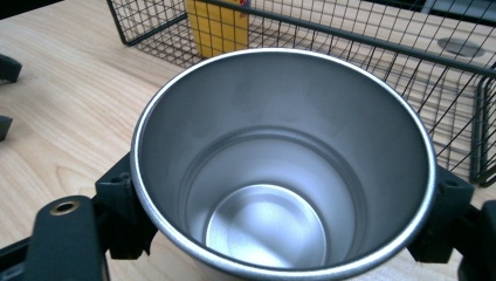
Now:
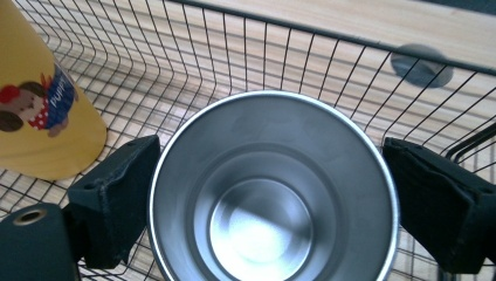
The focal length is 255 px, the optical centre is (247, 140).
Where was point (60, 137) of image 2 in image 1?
[240, 20]
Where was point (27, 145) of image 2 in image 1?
[230, 14]
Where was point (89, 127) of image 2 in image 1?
[246, 29]
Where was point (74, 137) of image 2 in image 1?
[243, 27]
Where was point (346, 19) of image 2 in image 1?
[404, 23]
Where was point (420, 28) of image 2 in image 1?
[459, 32]
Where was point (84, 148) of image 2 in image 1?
[241, 40]
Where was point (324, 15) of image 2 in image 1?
[388, 20]
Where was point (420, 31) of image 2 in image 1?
[459, 33]
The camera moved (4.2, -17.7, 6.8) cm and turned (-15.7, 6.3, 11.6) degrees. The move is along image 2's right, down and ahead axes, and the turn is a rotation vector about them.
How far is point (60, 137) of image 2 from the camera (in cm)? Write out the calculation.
Match in image 1: (240, 20)
Lens distortion: small
With the camera's turn undone = (240, 20) rotated by (15.7, -6.3, -11.6) degrees = (170, -75)
Disparity in y = -75 - 137 = -212 px
Pixels from centre = -75 - 140 = -215 px
Depth = (focal length × move down - pixels from centre × move ahead) / disparity = (255 × (-17.7) - (-215) × 6.8) / (-212) = (-4513.5 - (-1462)) / (-212) = -3051.5 / (-212) = 14.4 cm
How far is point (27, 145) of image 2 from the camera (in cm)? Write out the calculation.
Match in image 1: (230, 14)
Lens distortion: small
With the camera's turn undone = (230, 14) rotated by (15.7, -6.3, -11.6) degrees = (156, -82)
Disparity in y = -82 - 145 = -227 px
Pixels from centre = -82 - 140 = -222 px
Depth = (focal length × move down - pixels from centre × move ahead) / disparity = (255 × (-17.7) - (-222) × 6.8) / (-227) = (-4513.5 - (-1509.6)) / (-227) = -3003.9 / (-227) = 13.2 cm
